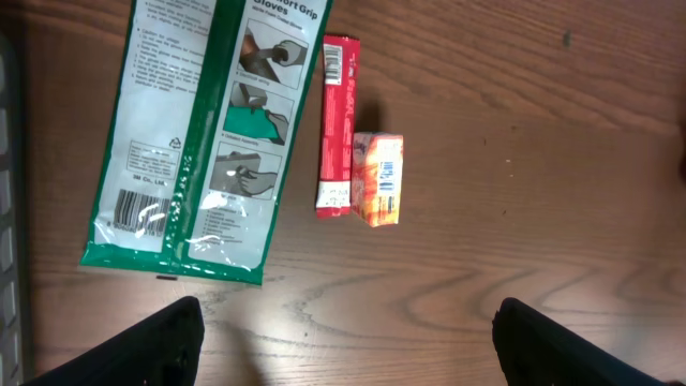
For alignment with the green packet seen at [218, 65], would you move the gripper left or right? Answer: Left
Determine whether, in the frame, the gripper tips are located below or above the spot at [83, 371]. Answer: Above
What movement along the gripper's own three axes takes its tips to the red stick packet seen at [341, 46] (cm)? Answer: 0.4 cm left / 5.5 cm up / 24.7 cm forward
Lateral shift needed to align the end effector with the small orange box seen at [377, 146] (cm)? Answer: 2.5 cm right
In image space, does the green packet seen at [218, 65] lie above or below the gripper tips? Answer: Above
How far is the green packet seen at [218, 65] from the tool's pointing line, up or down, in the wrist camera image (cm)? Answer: 4.4 cm up
